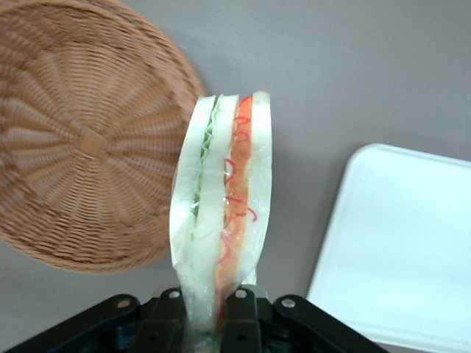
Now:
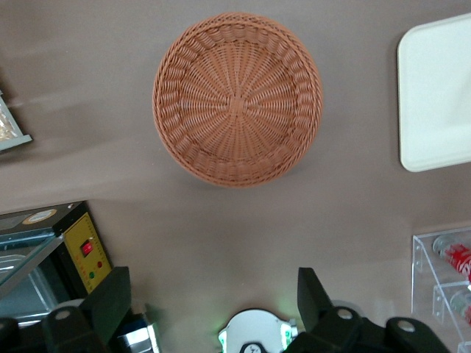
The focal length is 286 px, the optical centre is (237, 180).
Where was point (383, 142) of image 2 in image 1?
[288, 275]
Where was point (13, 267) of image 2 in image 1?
out of view
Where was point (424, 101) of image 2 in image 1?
[357, 245]
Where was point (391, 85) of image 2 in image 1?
[323, 206]
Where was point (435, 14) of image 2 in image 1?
[406, 139]
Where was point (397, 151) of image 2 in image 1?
[303, 293]
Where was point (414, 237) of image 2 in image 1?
out of view
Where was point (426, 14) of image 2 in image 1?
[396, 134]
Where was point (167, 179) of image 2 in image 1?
out of view
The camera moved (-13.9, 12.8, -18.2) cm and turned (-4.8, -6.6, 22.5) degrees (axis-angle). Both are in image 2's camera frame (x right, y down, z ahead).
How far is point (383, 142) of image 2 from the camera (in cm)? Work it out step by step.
In image 1: (288, 275)
Lens distortion: small
Without the rotation = (288, 275) rotated by (4.8, 6.6, -22.5) degrees = (349, 219)
Parallax in y = 219 − 142 = 77 px
Pixels from centre = 219 − 180 = 39 px
Depth = (focal length × move down − pixels from centre × move ahead) ÷ parallax = (286 × 12.8 − 39 × (-18.2)) ÷ 77 = (3660.8 − (-709.8)) ÷ 77 = 4370.6 ÷ 77 = 56.8 cm
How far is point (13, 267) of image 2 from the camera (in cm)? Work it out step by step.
In image 1: out of view, so can't triangulate
Estimated depth ≈ 45.2 cm
